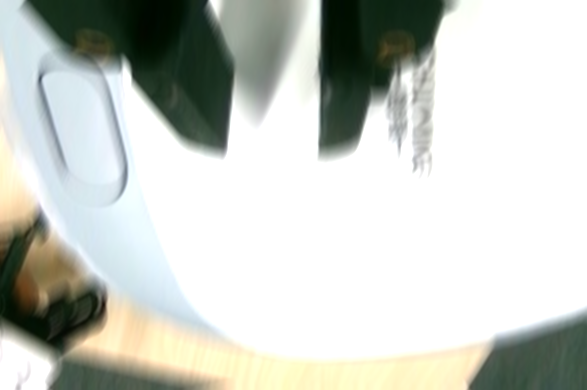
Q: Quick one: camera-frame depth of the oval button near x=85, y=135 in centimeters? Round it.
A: It's about 13 cm away.
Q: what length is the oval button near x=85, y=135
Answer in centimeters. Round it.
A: About 4 cm, I think.
